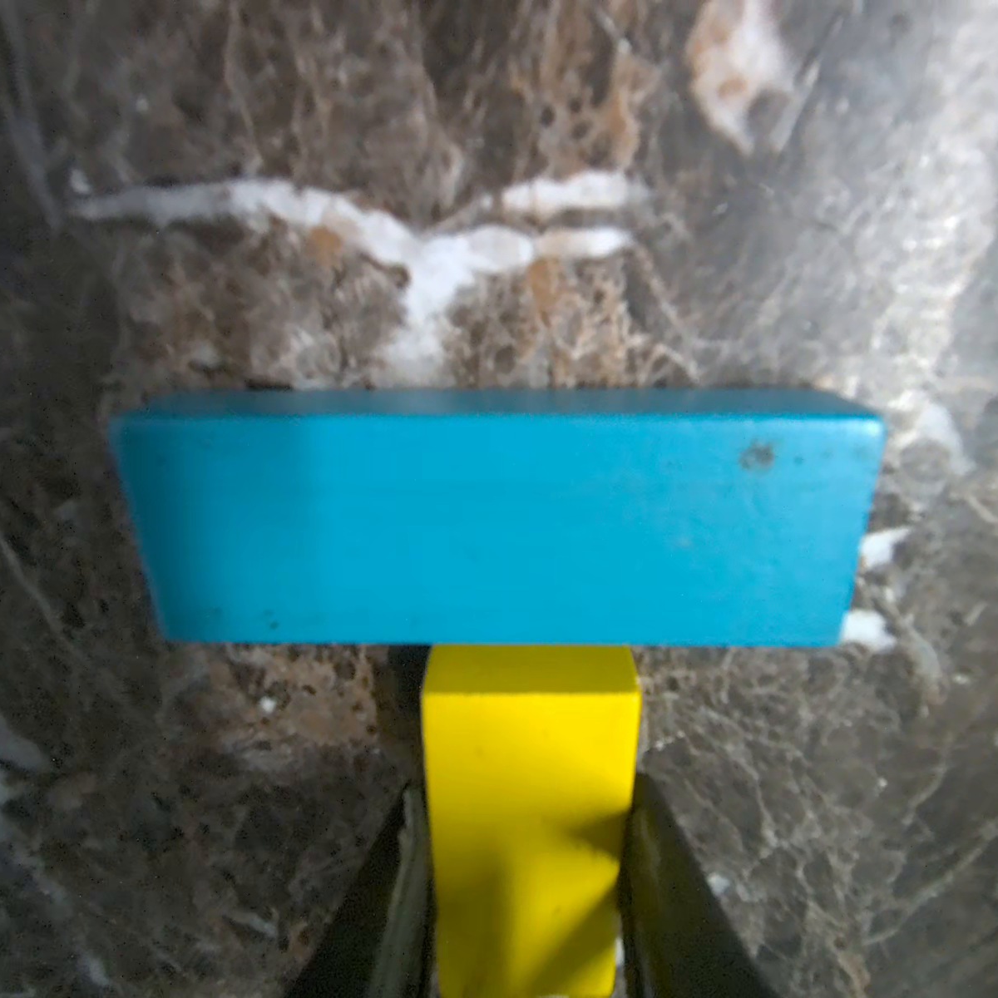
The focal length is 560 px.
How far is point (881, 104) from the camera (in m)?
0.065
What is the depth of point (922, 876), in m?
0.105
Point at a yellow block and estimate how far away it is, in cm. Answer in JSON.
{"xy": [531, 715], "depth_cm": 7.7}
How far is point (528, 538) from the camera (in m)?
0.069
